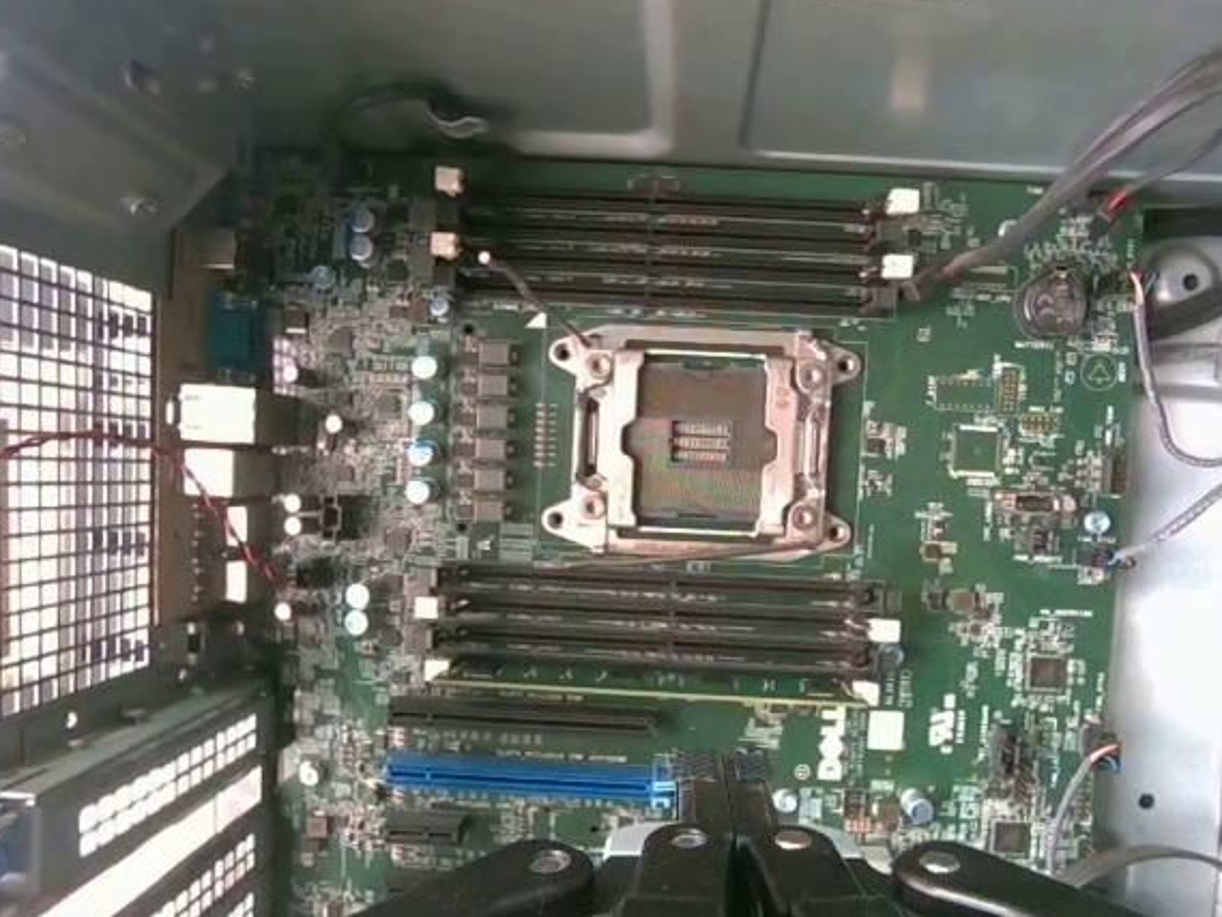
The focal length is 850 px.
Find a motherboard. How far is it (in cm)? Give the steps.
Location: (647, 486)
Edge pixels: (275, 542), (1108, 559)
Span in the image = sqrt((1108 - 275)^2 + (559 - 542)^2) = 833 px
Real span ≈ 28.1 cm
Depth = focal length * real span / span in the image = 850 * 28.1 / 833 = 28.7 cm
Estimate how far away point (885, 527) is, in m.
0.288
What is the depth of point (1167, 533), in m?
0.267
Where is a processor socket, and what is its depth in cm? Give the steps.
Location: (701, 421)
Edge pixels: (575, 437), (828, 447)
Span in the image = sqrt((828 - 575)^2 + (447 - 437)^2) = 253 px
Real span ≈ 8.5 cm
Depth = focal length * real span / span in the image = 850 * 8.5 / 253 = 28.6 cm
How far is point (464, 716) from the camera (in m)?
0.287
